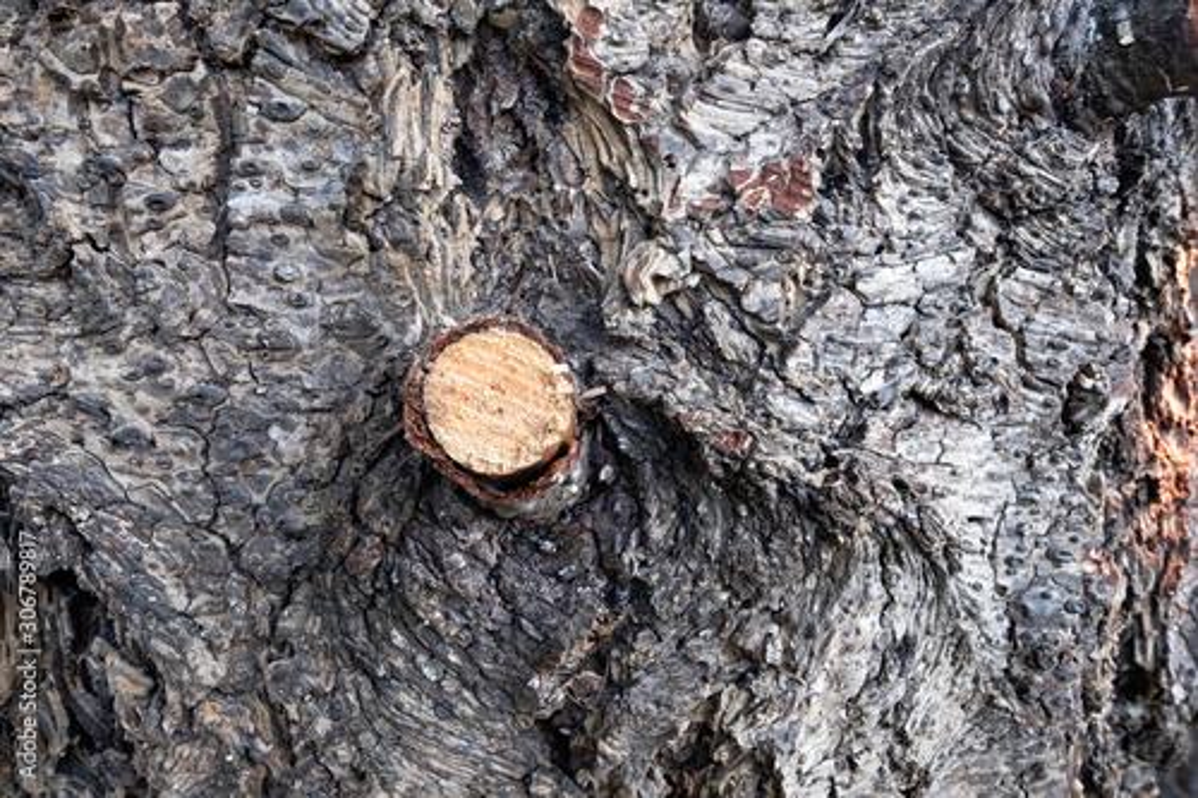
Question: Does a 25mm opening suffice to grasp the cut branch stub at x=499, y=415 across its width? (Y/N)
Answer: N

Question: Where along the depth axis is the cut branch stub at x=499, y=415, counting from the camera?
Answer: 258mm

